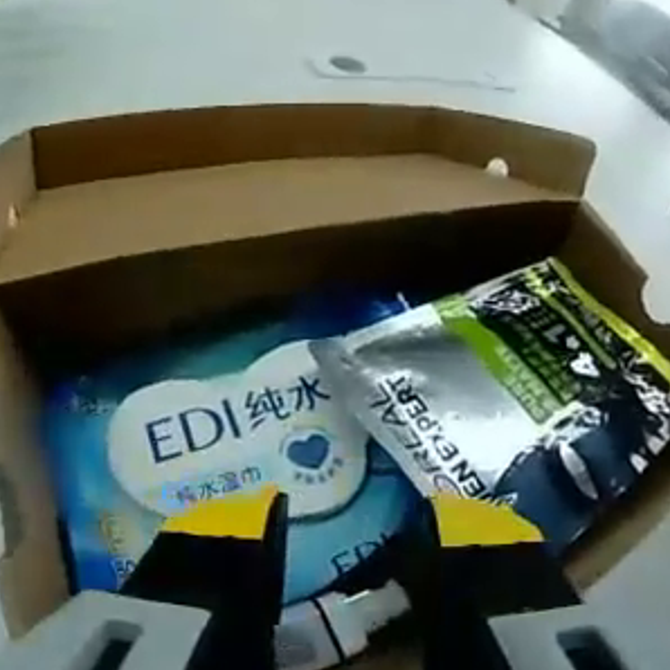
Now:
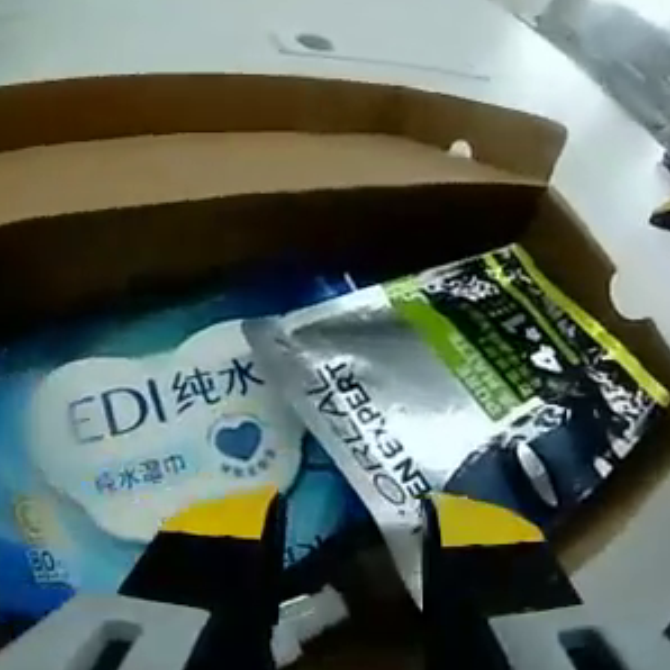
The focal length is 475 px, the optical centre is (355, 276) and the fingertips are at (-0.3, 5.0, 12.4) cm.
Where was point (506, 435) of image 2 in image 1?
[550, 436]
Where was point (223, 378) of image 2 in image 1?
[292, 396]
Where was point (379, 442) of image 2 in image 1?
[437, 447]
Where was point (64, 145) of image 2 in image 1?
[116, 179]
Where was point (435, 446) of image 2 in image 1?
[486, 449]
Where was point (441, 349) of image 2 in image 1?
[489, 361]
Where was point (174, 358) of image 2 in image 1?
[244, 379]
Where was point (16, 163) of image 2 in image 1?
[72, 199]
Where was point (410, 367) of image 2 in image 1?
[461, 378]
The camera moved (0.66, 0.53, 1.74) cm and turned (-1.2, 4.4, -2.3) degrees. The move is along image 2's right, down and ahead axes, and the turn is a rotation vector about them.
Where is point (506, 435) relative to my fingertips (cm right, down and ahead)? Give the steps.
In image 1: (550, 436)
Lens distortion: too large to triangulate
Estimated depth ≈ 15.6 cm
Right of the camera ≈ 5.4 cm
Down from the camera ≈ 5.6 cm
From the fingertips = (right, down, depth) − fingertips = (5.4, 5.6, 15.6) − (-0.3, 5.0, 12.4) = (5.7, 0.6, 3.2) cm
Between the fingers? no
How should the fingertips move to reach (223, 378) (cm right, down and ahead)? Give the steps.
In image 1: (292, 396)
Lens distortion: too large to triangulate
Estimated depth ≈ 16.7 cm
Right of the camera ≈ -4.8 cm
Down from the camera ≈ 3.7 cm
From the fingertips = (right, down, depth) − fingertips = (-4.8, 3.7, 16.7) − (-0.3, 5.0, 12.4) = (-4.5, -1.3, 4.3) cm
Between the fingers? no
